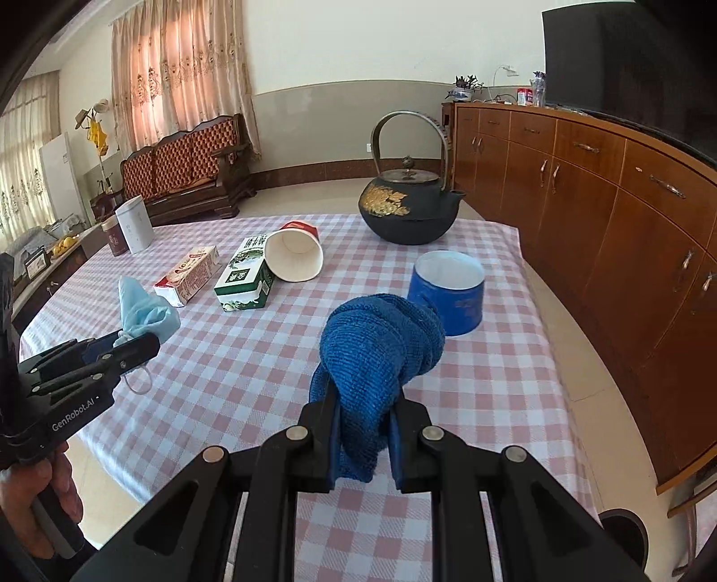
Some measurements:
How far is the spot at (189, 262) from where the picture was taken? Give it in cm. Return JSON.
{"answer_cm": 35.6}
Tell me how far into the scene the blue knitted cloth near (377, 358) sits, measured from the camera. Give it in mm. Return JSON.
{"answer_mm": 102}
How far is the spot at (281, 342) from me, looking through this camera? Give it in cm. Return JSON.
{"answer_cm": 25.9}
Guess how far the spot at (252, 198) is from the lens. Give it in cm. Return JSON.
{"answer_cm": 224.1}
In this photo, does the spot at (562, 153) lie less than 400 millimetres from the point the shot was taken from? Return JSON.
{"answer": false}
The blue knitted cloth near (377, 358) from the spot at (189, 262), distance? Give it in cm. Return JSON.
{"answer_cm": 38.0}
